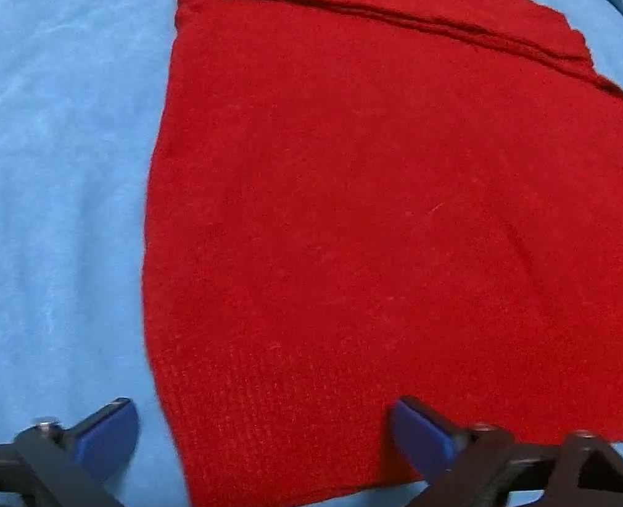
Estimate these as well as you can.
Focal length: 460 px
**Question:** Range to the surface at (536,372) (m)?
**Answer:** Around 0.176 metres.

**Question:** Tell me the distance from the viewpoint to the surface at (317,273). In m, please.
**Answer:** It's 0.175 metres away.

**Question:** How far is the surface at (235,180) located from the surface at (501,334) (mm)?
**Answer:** My estimate is 129 millimetres.

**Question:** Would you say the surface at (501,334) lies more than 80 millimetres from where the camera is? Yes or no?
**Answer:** Yes

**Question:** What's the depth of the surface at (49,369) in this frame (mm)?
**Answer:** Estimated at 133 millimetres.

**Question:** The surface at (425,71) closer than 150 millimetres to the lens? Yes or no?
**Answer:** No

